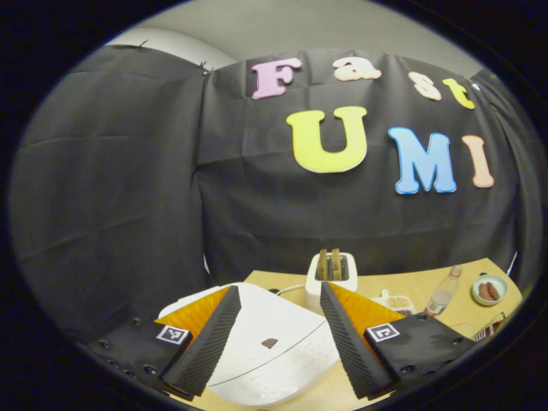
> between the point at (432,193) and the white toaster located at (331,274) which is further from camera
The point at (432,193)
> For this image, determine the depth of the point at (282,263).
About 84.4 centimetres
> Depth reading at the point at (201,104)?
About 95.2 centimetres
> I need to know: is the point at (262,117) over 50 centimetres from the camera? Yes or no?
Yes
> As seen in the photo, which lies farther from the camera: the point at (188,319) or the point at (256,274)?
The point at (256,274)
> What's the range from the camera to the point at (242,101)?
About 86.9 centimetres
